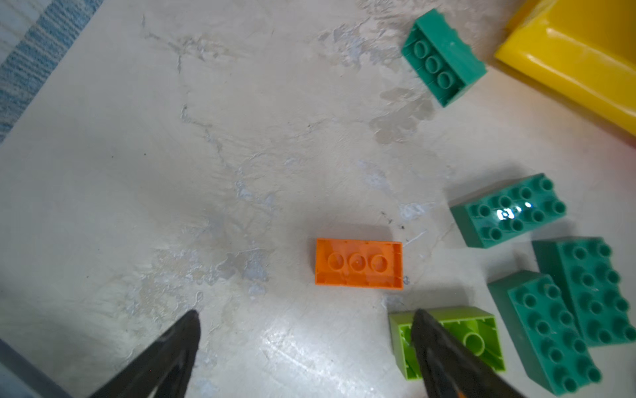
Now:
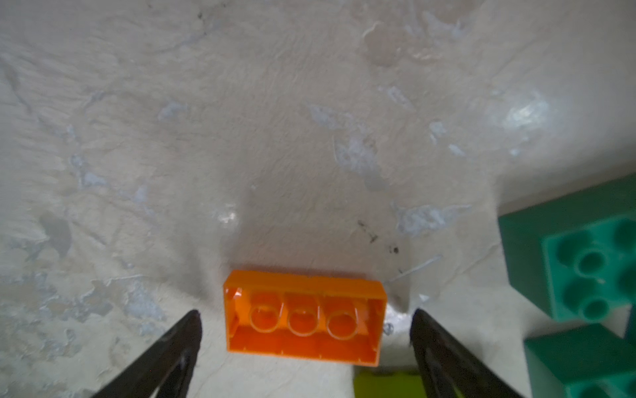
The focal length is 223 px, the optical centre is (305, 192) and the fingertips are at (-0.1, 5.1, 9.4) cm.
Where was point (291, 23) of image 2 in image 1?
[345, 129]
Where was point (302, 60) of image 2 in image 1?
[350, 141]
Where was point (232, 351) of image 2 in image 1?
[318, 283]
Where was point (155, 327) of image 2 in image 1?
[260, 286]
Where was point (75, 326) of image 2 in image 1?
[205, 289]
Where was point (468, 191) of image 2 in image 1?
[432, 195]
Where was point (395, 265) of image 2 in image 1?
[403, 236]
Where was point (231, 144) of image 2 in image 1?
[318, 175]
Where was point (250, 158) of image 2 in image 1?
[326, 181]
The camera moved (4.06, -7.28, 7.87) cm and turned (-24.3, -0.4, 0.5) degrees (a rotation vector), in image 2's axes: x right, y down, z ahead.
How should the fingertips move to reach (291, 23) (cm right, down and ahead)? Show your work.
Match in image 1: (345, 129)
Lens distortion: small
With the camera's turn undone = (345, 129) rotated by (24.3, 0.4, -0.5) degrees = (356, 4)
Disparity in x = 356 − 291 = 65 px
Pixels from centre = 356 − 305 = 51 px
Depth = (focal length × move right − pixels from centre × move ahead) ÷ disparity = (223 × 4.06 − 51 × 7.87) ÷ 65 = (905.38 − 401.37) ÷ 65 = 504.01 ÷ 65 = 7.8 cm
Right of the camera ≈ -0.5 cm
Down from the camera ≈ -5.5 cm
From the fingertips = (right, down, depth) − fingertips = (-0.5, -5.5, 7.8) − (-0.1, 5.1, 9.4) = (-0.4, -10.6, -1.6) cm
Between the fingers? no
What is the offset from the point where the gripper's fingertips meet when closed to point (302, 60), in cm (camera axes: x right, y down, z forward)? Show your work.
Match in image 1: (350, 141)
Lens distortion: small
With the camera's turn undone = (350, 141) rotated by (24.3, 0.4, -0.5) degrees = (361, 22)
Disparity in x = 361 − 302 = 59 px
Pixels from centre = 361 − 305 = 56 px
Depth = (focal length × move right − pixels from centre × move ahead) ÷ disparity = (223 × 4.06 − 56 × 7.87) ÷ 59 = (905.38 − 440.72) ÷ 59 = 464.66 ÷ 59 = 7.9 cm
Right of the camera ≈ -0.1 cm
Down from the camera ≈ -4.3 cm
From the fingertips = (right, down, depth) − fingertips = (-0.1, -4.3, 7.9) − (-0.1, 5.1, 9.4) = (0.0, -9.4, -1.5) cm
Between the fingers? no
